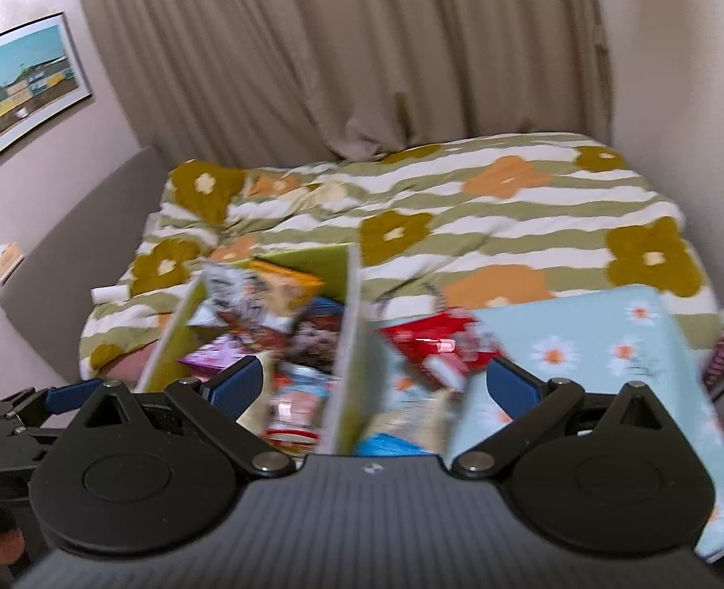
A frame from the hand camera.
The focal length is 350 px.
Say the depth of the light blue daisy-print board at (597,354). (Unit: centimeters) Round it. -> It's 36 centimeters away.
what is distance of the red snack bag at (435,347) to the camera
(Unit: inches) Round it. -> The depth is 14 inches.
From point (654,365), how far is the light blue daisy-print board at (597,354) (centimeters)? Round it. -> approx 8 centimeters
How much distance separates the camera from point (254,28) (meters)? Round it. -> That's 1.04 meters.
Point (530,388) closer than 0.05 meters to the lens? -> No
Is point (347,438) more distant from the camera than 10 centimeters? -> Yes
